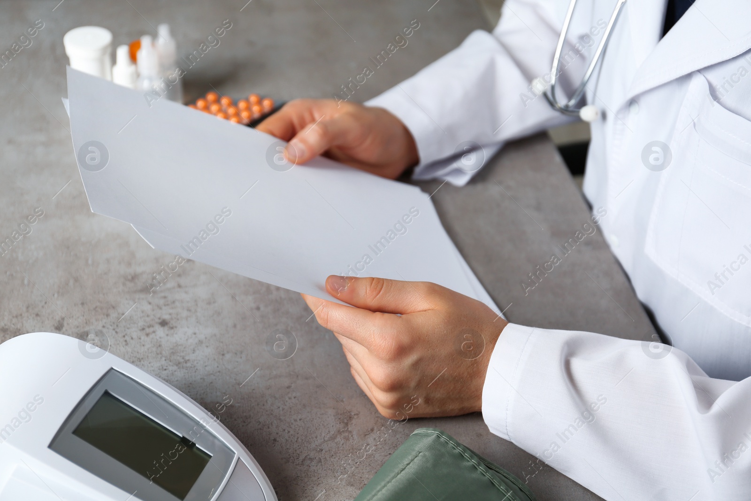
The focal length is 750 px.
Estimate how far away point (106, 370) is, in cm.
41.8
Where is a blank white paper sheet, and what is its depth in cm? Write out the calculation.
Location: (251, 196)
Edges: (71, 131), (497, 308)
Span in the image = sqrt((497 - 71)^2 + (308 - 131)^2) = 461 px
True span: about 30.5 cm
Depth = focal length * true span / span in the image = 750 * 30.5 / 461 = 49.6 cm
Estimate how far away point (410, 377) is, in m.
0.465
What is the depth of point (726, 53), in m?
0.500
